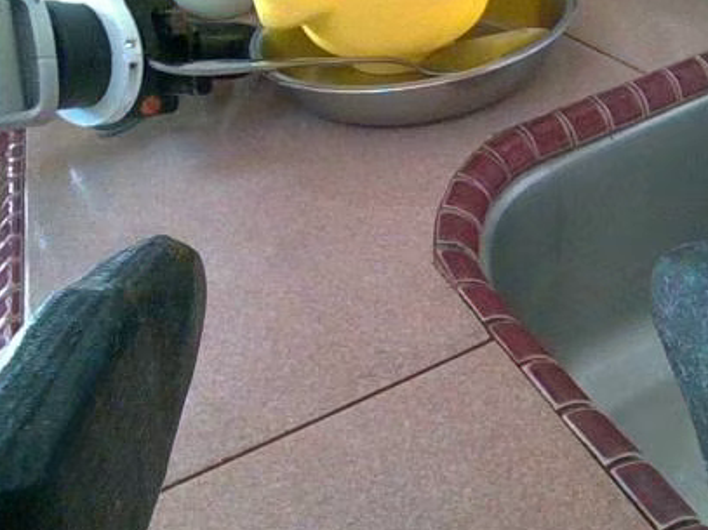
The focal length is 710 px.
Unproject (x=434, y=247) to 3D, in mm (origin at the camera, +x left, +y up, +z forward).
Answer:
(-29, 7, 248)

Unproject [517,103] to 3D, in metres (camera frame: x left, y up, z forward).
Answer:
(-0.074, 0.074, 0.310)

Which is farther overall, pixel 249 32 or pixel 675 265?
pixel 249 32

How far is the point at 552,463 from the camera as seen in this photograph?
0.575ft

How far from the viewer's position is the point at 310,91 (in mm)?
303

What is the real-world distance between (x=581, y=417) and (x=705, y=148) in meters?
0.200

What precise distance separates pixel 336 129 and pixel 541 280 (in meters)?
0.118

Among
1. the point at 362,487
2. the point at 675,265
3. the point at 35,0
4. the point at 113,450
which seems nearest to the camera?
the point at 113,450

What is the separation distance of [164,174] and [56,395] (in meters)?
0.278

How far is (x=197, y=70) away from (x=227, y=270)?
0.114 m

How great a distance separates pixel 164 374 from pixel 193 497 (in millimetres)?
117

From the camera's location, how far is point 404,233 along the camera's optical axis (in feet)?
0.843

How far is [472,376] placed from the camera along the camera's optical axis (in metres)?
0.201

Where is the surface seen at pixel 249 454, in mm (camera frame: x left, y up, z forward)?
(29, -52, 197)

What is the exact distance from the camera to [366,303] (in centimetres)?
23.3

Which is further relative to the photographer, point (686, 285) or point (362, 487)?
point (362, 487)

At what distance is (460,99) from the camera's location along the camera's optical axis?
0.293 m

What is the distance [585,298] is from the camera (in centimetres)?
34.1

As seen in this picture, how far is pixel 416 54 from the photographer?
332 millimetres

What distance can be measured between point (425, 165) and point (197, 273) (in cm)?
19.9

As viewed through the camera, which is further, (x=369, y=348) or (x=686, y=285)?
(x=369, y=348)

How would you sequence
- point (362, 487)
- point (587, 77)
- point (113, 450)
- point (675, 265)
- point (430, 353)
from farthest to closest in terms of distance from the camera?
point (587, 77) > point (430, 353) > point (362, 487) > point (675, 265) > point (113, 450)

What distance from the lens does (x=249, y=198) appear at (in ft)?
0.976
